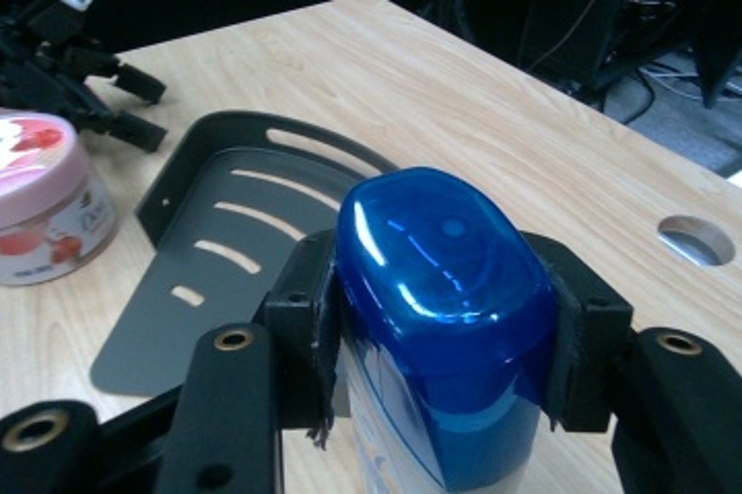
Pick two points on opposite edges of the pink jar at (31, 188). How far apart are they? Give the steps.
Real span ~ 11.3 cm
Edges: (31, 114), (31, 283)
Span in pixels = 283 - 114 = 169 px
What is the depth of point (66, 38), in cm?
34.4
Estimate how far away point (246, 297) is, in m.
0.29
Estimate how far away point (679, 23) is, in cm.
159.6
